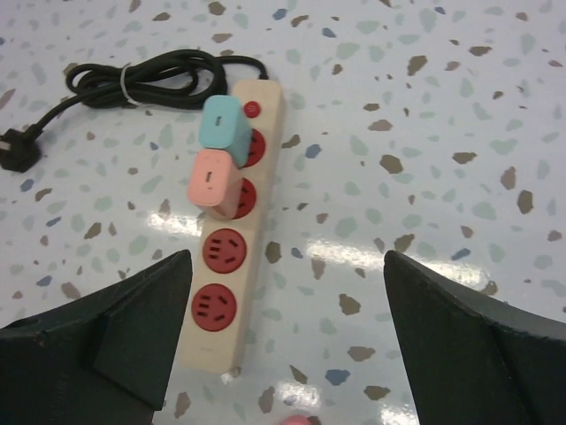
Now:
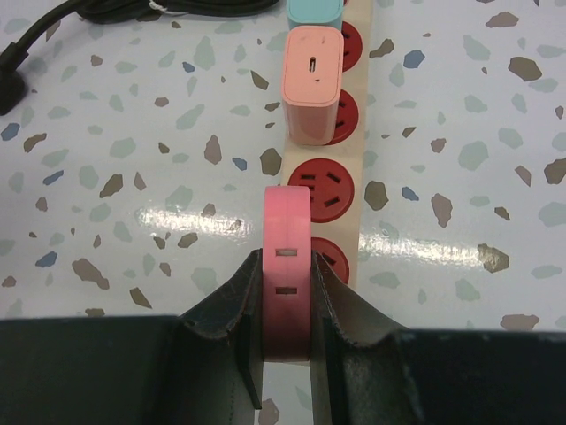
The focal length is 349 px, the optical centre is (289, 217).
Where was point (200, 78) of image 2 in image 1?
[161, 155]
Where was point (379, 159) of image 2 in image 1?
[279, 226]
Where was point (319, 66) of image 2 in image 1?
[213, 178]
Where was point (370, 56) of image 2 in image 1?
[282, 146]
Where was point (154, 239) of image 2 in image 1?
[118, 272]
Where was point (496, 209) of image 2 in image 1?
[356, 269]
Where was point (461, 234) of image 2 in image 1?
[329, 285]
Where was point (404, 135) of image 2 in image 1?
[299, 208]
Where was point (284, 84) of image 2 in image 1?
[189, 188]
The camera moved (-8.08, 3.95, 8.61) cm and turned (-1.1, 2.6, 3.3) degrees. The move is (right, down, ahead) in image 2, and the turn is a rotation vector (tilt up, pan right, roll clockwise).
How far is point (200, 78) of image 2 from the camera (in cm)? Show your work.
In image 1: (161, 155)
Lens distortion: small
Corrected for the turn = (161, 155) rotated by (1.1, -2.6, -3.3) degrees = (139, 155)
Parallax in y = 155 − 78 = 77 px
Pixels from centre = 155 − 217 = -62 px
Depth = (focal length × move down − pixels from centre × move ahead) ÷ parallax = (349 × 3.95 − (-62) × 8.61) ÷ 77 = (1378.55 − (-533.82)) ÷ 77 = 1912.37 ÷ 77 = 24.8 cm
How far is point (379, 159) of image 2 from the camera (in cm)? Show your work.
In image 1: (279, 226)
Lens distortion: small
Corrected for the turn = (279, 226) rotated by (1.1, -2.6, -3.3) degrees = (263, 220)
Parallax in x = 263 − 379 = -116 px
Pixels from centre = 263 − 289 = -26 px
Depth = (focal length × move right − pixels from centre × move ahead) ÷ parallax = (349 × (-8.08) − (-26) × 8.61) ÷ (-116) = (-2819.92 − (-223.86)) ÷ (-116) = -2596.06 ÷ (-116) = 22.4 cm
